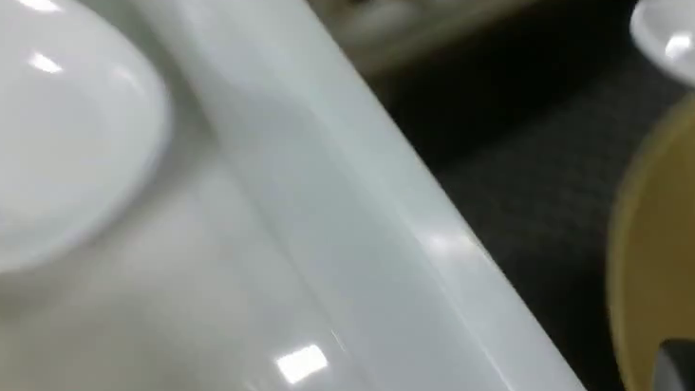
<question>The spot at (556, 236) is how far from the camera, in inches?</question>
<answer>16.1 inches</answer>
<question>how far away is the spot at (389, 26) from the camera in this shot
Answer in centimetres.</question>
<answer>37.8 centimetres</answer>
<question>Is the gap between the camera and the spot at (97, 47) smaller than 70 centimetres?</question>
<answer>Yes</answer>
